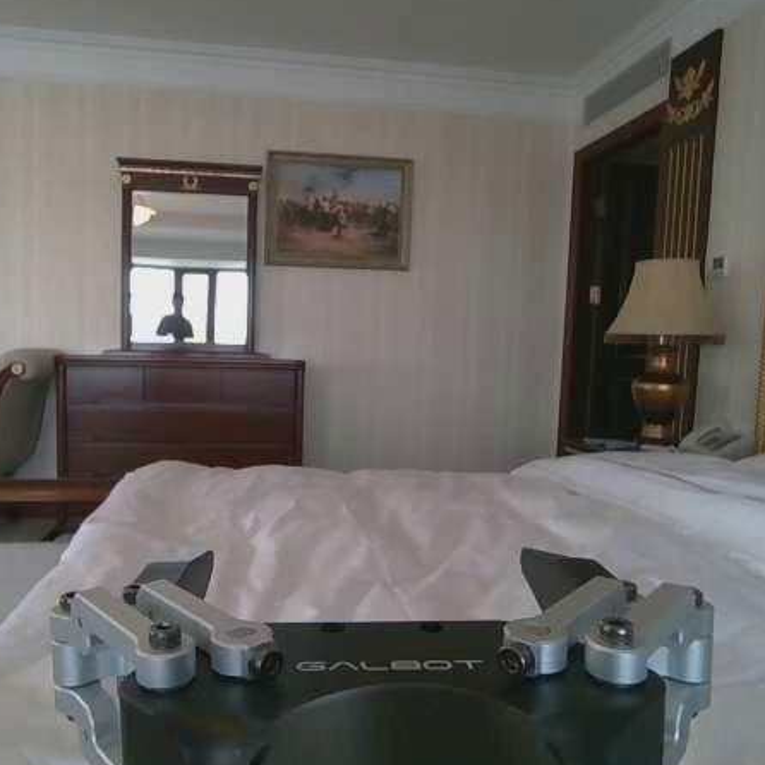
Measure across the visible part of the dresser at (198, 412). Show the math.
Physical size ≈ 113.8 cm
Edges: (57, 417), (302, 410)
Size in pixels = √((302 − 57)² + (417 − 410)²) = 245 px
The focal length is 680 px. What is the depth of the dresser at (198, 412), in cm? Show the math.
Distance = focal length × physical size ÷ size in pixels = 680 × 113.8 ÷ 245 = 315.9 cm
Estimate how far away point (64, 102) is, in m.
3.444
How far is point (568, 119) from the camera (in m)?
3.855
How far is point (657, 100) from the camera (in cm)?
310.6
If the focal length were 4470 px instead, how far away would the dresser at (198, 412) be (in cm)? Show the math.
Distance = focal length × physical size ÷ size in pixels = 4470 × 113.8 ÷ 245 = 2076.3 cm
